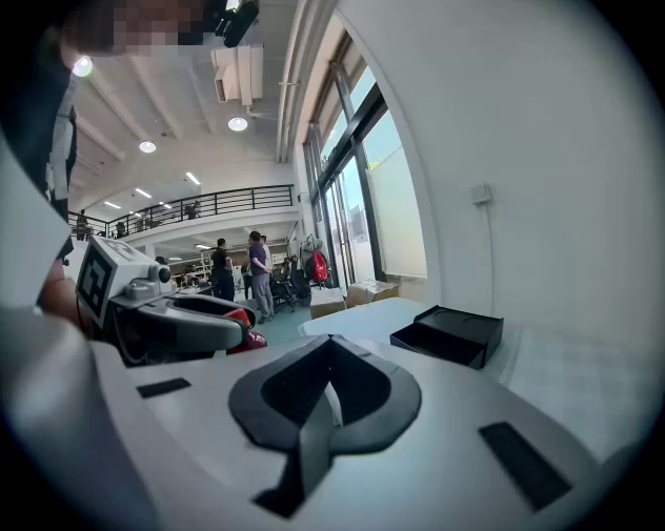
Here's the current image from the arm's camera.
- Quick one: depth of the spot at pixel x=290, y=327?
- 2361 millimetres
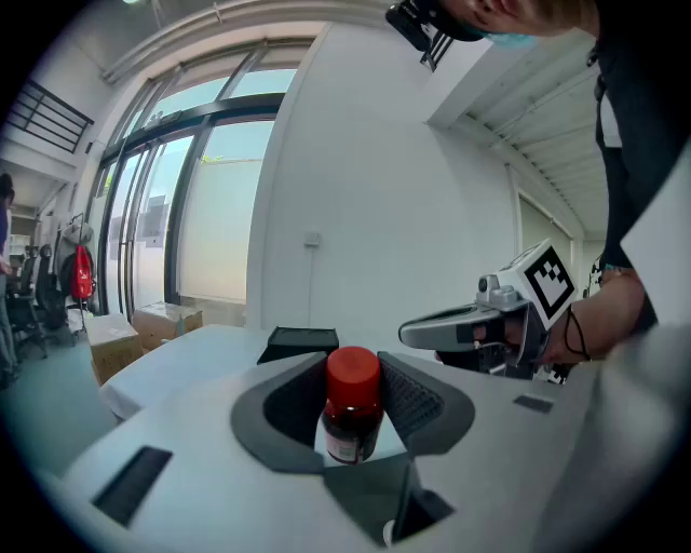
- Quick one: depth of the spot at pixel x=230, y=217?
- 1175 millimetres
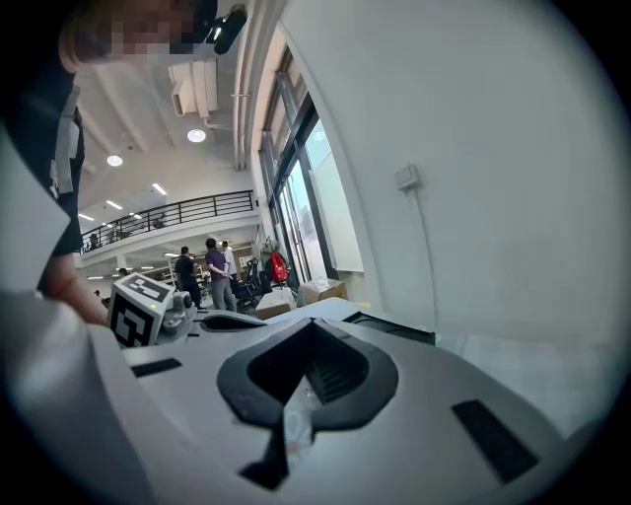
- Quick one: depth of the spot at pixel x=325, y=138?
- 1427 millimetres
